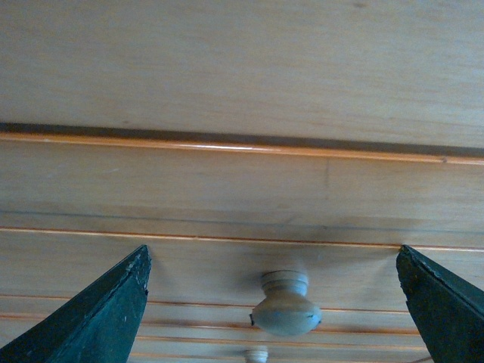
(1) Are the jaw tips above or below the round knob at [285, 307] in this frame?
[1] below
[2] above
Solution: [2] above
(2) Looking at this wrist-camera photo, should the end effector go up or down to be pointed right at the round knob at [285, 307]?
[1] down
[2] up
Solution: [1] down
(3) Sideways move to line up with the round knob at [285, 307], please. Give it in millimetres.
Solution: right: 7 mm
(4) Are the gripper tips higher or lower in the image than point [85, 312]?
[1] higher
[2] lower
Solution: [1] higher
